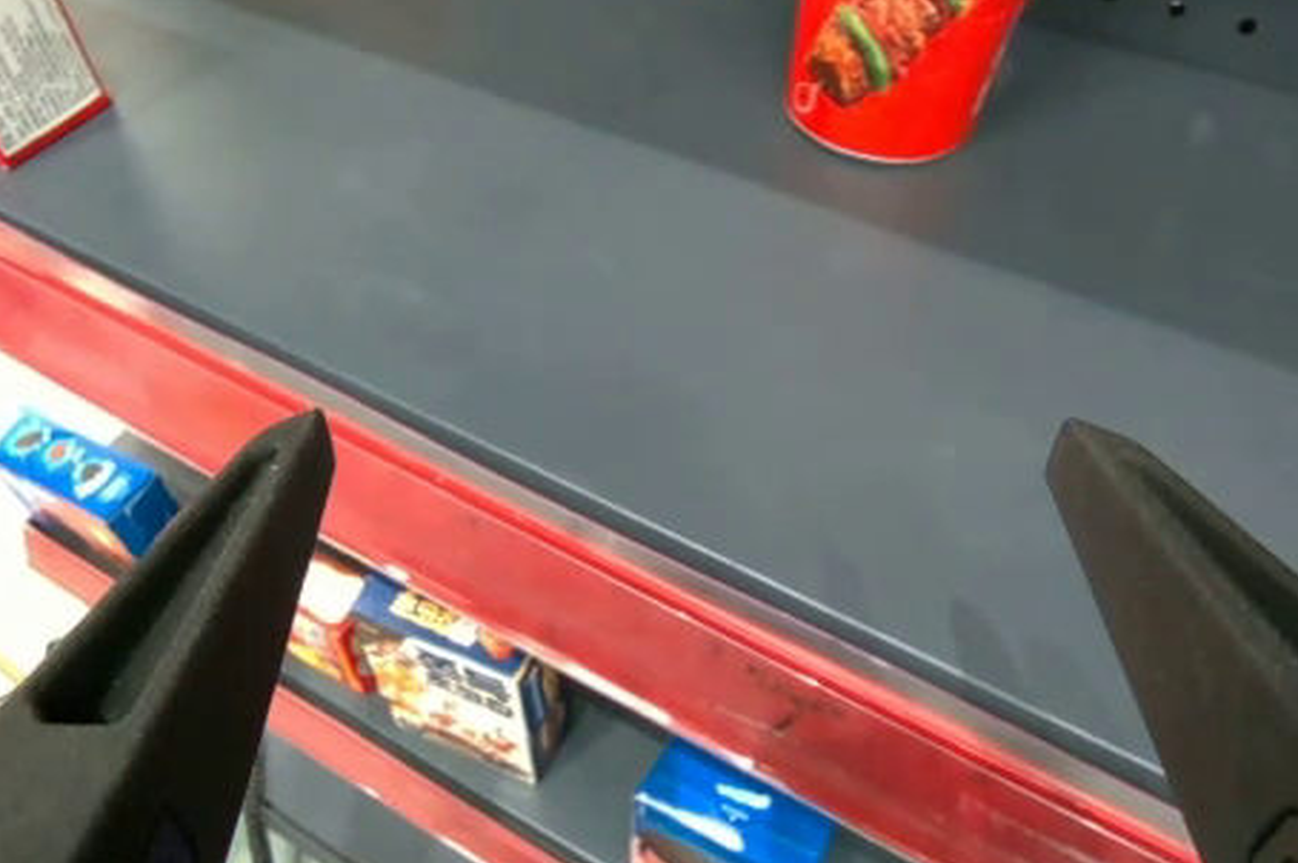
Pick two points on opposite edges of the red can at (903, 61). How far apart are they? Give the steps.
Physical span ≈ 7.0 cm
Endpoints: (793, 61), (996, 61)
Apparent span = 996 − 793 = 203 px
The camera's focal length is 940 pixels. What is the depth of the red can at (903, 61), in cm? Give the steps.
Distance = focal length × physical span / apparent span = 940 × 7.0 / 203 = 32.4 cm
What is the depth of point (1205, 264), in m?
0.324
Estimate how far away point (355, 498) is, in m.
0.300
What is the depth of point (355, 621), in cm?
52.6
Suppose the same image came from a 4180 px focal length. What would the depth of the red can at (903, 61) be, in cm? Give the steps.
Distance = focal length × physical span / apparent span = 4180 × 7.0 / 203 = 144.1 cm
